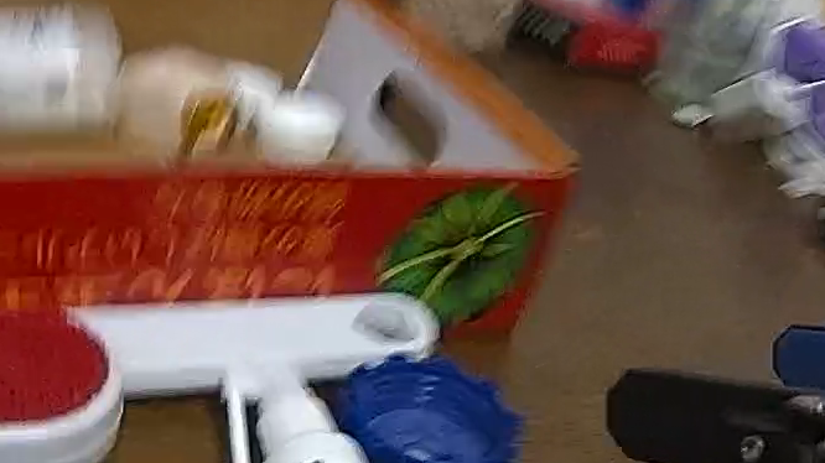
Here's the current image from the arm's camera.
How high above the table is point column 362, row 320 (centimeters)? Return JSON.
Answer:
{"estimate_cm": 2.1}
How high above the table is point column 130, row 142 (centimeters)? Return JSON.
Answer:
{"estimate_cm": 0.0}
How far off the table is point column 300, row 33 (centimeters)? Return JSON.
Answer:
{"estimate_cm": 3.8}
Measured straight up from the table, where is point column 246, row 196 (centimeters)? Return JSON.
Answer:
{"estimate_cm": 6.2}
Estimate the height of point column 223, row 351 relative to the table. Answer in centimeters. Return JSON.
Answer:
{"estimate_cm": 2.1}
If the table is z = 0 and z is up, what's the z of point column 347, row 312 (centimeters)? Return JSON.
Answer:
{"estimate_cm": 2.3}
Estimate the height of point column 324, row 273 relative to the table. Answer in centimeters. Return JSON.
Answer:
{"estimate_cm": 3.3}
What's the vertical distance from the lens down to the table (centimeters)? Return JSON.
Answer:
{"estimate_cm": 18.6}
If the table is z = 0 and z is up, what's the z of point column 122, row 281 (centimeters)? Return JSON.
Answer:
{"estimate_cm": 3.3}
